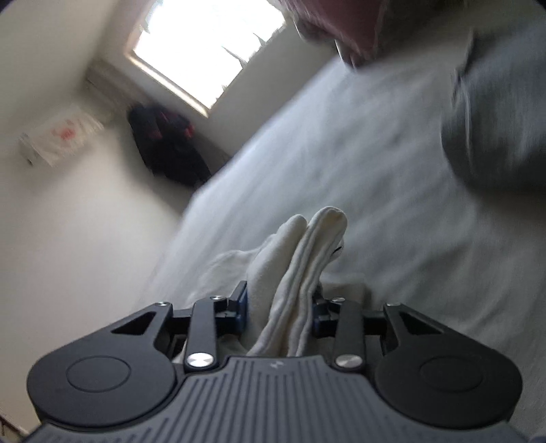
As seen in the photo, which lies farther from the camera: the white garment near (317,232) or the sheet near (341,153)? the sheet
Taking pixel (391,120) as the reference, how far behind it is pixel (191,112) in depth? roughly 2.05m
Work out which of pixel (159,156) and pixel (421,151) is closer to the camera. pixel (421,151)
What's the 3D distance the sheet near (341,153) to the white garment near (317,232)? roughly 0.26m
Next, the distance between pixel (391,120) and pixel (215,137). roughly 2.47m
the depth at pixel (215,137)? roughly 2.50m
